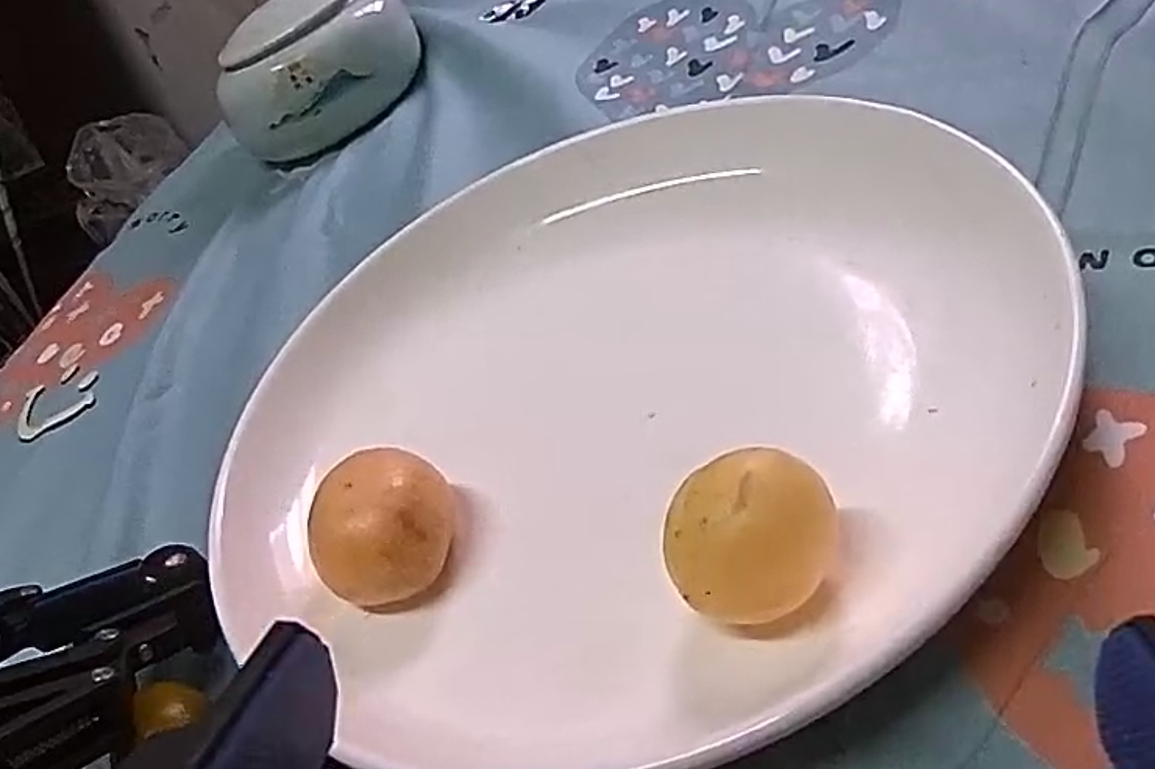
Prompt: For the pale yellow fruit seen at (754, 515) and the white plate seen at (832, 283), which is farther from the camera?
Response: The white plate.

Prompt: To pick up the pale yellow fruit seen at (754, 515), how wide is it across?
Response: 3.7 centimetres.

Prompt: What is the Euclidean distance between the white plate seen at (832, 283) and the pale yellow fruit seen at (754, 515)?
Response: 11.7 centimetres.

